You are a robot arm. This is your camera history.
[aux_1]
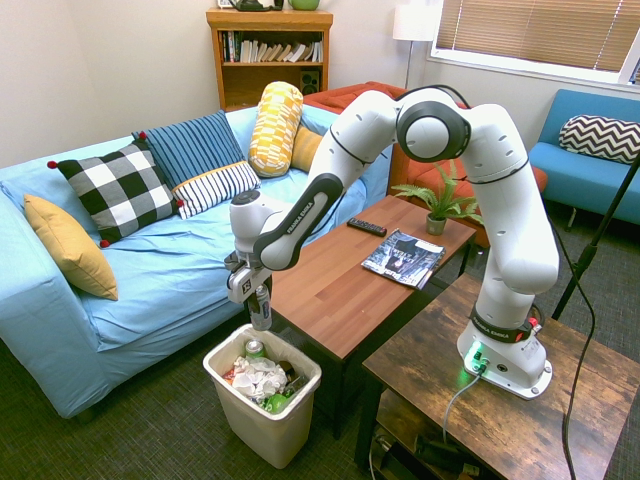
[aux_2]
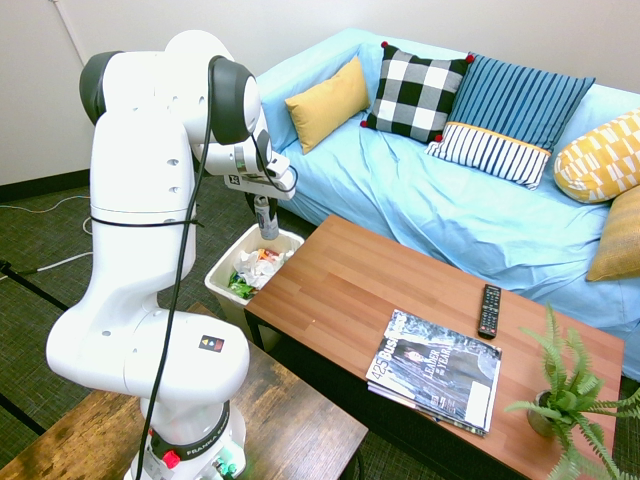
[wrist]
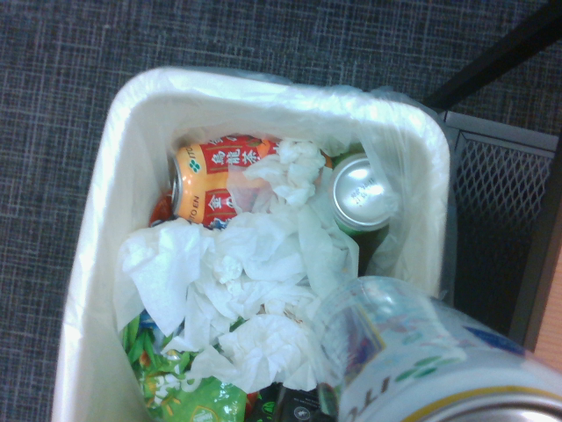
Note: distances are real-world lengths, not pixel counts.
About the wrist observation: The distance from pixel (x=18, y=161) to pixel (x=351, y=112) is 15 in.
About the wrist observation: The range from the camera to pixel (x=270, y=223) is 17 in.
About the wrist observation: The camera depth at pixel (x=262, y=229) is 17 in.
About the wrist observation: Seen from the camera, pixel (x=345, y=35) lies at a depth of 22 in.
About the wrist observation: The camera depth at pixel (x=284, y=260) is 17 in.
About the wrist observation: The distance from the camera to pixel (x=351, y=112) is 15 in.
